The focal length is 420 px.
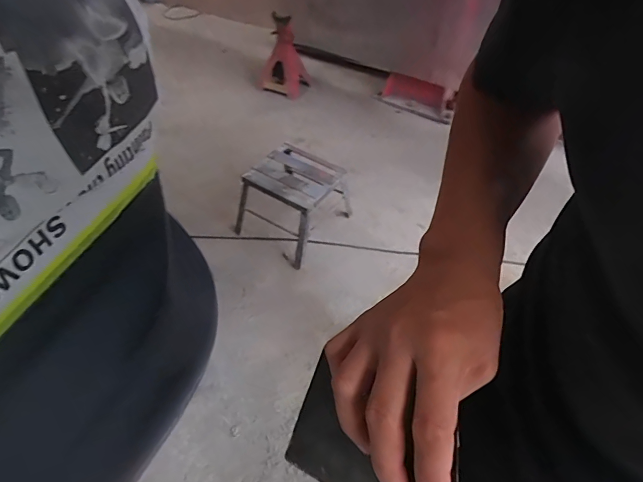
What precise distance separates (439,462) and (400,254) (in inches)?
51.63

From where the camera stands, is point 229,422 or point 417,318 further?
point 229,422

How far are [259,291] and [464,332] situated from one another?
1.172m

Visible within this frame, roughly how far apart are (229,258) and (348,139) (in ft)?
3.104

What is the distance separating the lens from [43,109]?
0.251 metres

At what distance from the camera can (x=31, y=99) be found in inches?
9.54

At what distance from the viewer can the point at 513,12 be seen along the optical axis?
294mm

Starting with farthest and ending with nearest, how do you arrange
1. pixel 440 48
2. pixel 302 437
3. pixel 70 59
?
pixel 440 48, pixel 302 437, pixel 70 59

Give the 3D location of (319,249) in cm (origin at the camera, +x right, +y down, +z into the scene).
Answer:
(-0.7, 3.1, 148.2)

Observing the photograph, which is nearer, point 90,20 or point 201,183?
point 90,20

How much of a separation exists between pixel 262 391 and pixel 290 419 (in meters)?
0.106

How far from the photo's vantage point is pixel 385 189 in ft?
5.615

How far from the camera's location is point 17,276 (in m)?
0.277

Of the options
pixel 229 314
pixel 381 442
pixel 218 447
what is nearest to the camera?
pixel 381 442

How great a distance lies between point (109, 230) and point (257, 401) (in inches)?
35.02

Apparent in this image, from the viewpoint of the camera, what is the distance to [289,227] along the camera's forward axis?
153.4 centimetres

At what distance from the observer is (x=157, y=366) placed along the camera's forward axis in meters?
0.446

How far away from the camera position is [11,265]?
271 millimetres

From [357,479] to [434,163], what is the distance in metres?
1.649

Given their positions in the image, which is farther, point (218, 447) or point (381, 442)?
point (218, 447)

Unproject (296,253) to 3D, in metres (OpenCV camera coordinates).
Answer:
(-0.088, 0.043, 1.448)

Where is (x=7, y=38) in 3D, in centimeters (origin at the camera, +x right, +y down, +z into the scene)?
(-16.4, -10.6, 21.8)

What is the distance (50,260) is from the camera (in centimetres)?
30.0
